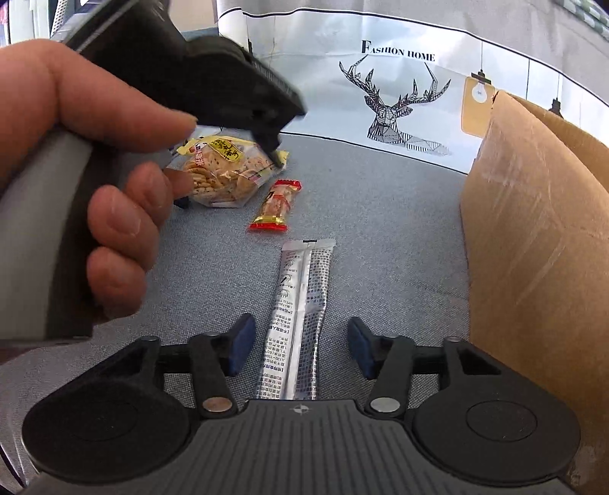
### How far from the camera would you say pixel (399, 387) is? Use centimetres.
Somewhere near 6.3 cm.

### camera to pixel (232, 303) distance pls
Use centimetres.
Roughly 17.6 cm.

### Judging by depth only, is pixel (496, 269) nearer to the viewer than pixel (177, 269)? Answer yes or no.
yes

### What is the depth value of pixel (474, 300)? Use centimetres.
17.5 cm.

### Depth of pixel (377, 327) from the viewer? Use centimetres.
It's 16.6 cm away.

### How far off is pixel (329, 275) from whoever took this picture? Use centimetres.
Depth: 19.2 cm.

